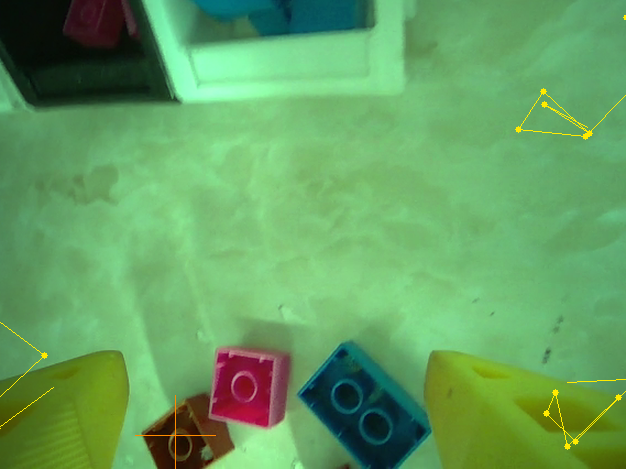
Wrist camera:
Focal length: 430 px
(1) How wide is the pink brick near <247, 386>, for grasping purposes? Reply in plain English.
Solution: About 0.035 m across.
